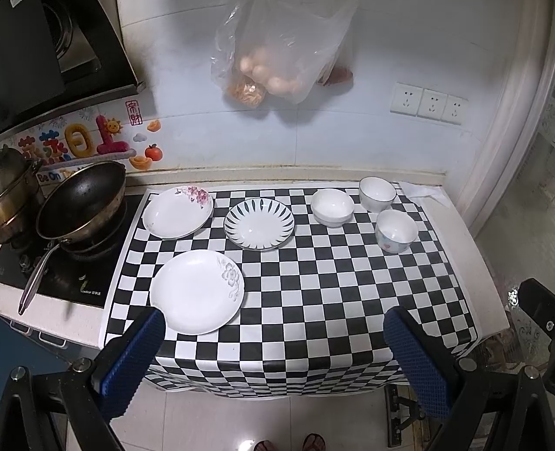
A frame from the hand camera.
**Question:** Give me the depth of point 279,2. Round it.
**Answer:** 40 centimetres or so.

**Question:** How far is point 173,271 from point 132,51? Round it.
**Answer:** Best guess: 56 centimetres.

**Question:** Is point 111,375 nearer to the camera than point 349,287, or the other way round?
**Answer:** Point 111,375 is closer.

